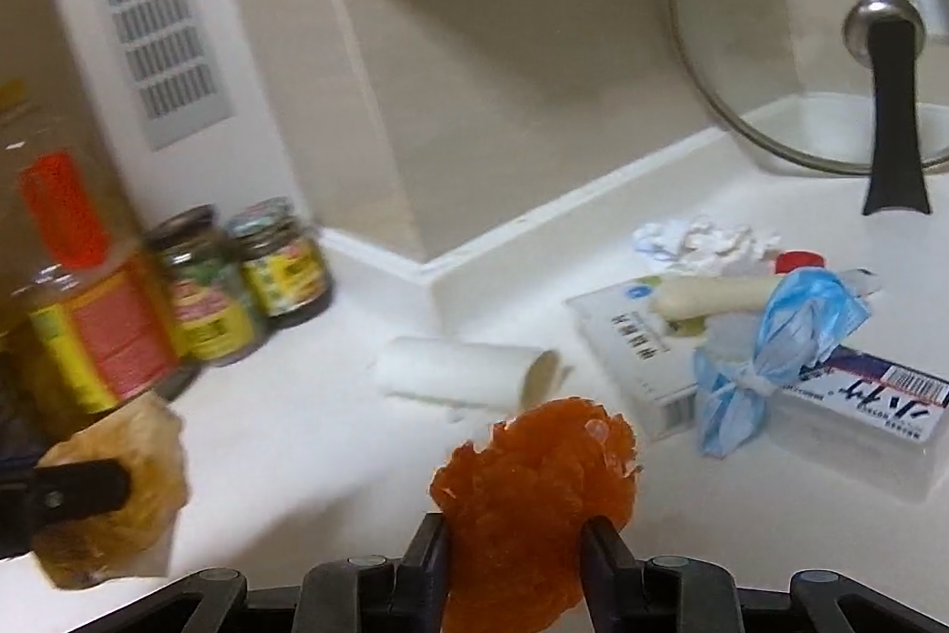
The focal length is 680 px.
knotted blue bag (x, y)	(775, 344)
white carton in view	Y.
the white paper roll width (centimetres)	3.8
